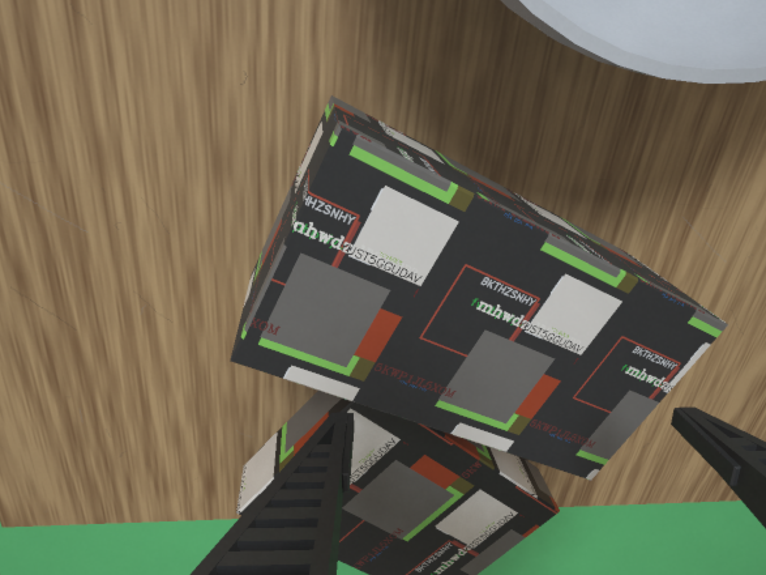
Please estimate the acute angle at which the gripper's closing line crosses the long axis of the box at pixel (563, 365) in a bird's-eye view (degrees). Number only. 28
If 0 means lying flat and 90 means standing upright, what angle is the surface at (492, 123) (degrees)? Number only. 0
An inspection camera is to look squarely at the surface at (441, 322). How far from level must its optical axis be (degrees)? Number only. 90
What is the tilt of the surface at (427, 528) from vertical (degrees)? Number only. 90
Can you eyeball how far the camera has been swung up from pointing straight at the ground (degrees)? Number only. 28
